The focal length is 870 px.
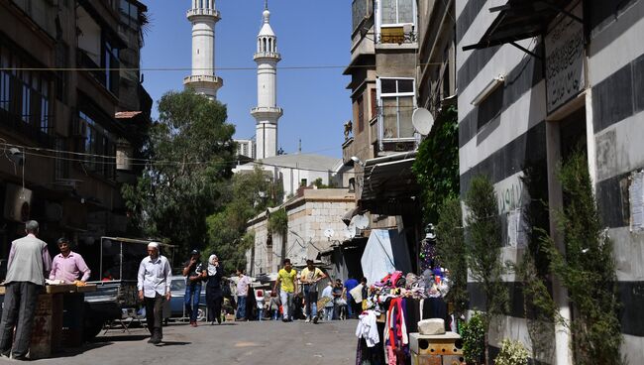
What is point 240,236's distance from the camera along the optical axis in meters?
69.4

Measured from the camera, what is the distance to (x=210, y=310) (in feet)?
73.5

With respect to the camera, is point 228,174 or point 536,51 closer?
point 536,51

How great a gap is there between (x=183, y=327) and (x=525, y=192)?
12620mm

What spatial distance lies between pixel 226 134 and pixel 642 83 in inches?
1684

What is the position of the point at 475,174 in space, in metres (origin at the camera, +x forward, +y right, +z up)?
(12.35, 2.17, 0.12)

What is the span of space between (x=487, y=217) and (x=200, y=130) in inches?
1427

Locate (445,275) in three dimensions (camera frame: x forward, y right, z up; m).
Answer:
(14.11, 2.00, -1.50)

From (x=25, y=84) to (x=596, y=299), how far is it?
20.6 metres

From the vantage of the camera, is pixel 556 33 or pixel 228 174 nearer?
pixel 556 33

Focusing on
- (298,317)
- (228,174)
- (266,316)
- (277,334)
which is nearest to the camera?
(277,334)

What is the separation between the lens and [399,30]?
102ft

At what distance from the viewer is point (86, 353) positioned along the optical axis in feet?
44.4

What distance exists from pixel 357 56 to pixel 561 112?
25687 mm

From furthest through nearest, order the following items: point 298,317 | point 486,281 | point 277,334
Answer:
1. point 298,317
2. point 277,334
3. point 486,281

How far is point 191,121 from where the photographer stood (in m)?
45.9

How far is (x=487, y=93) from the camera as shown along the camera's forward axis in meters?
11.4

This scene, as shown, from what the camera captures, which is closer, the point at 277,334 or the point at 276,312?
the point at 277,334

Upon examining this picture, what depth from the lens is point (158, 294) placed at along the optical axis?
15.1 m

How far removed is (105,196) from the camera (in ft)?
114

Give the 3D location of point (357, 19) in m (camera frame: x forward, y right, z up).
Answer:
(35.56, 1.43, 6.65)

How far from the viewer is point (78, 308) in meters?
14.7

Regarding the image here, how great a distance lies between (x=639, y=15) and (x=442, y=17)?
13.0 metres
